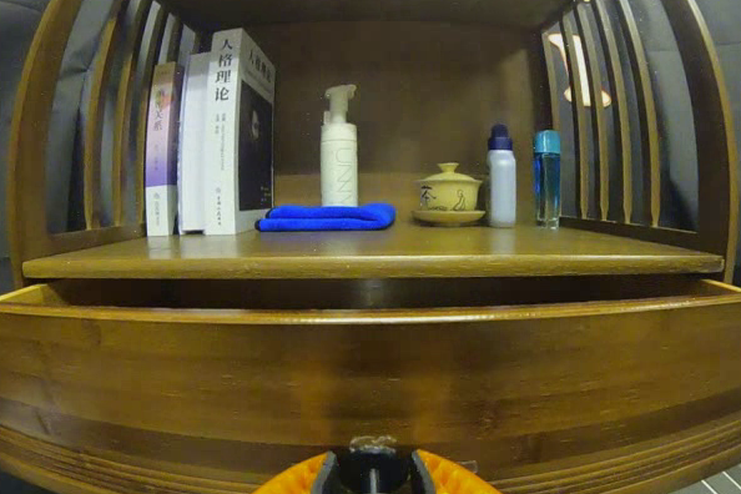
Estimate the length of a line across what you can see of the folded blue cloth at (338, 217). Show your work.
Physical size ≈ 14.3 cm
Edge pixels: (262, 219), (394, 216)
Size in pixels = √((394 − 262)² + (219 − 216)²) = 132 px
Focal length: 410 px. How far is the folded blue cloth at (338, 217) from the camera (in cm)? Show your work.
Distance from the camera = focal length × physical size / size in pixels = 410 × 14.3 / 132 = 44.4 cm
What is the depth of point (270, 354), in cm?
13.8
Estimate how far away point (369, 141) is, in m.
0.54
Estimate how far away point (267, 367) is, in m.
0.14
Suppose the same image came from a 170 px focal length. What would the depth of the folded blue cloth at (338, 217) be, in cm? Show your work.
Distance from the camera = focal length × physical size / size in pixels = 170 × 14.3 / 132 = 18.4 cm
